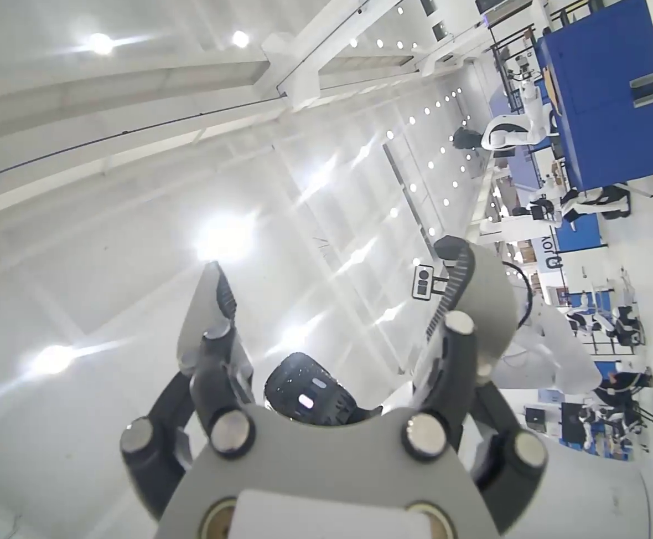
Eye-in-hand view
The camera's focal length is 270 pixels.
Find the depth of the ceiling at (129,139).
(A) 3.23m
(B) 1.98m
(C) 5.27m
(A)
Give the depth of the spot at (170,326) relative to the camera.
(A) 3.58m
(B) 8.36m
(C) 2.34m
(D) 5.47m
(A)
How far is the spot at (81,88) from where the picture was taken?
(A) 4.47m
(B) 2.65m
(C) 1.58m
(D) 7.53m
(B)
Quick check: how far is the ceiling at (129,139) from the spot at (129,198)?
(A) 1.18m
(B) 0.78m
(B)
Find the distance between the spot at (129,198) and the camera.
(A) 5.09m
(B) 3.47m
(B)
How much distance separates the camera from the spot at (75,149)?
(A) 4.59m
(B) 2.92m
(B)
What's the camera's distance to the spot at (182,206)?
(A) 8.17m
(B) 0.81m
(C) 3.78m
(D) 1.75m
(C)
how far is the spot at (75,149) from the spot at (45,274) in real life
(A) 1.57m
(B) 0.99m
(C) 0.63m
(A)
